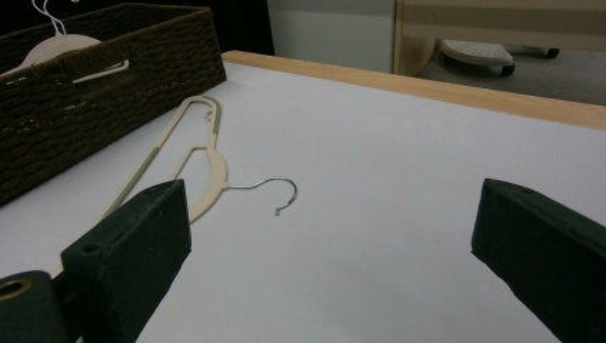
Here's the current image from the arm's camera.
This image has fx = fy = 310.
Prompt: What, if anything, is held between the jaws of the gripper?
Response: Nothing

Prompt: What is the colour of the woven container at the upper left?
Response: Dark brown

Prompt: What's the distance to the basket @ (107, 79) from the camera position? Round it.
Response: 40cm

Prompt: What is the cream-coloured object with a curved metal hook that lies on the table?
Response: It is a clothes hanger.

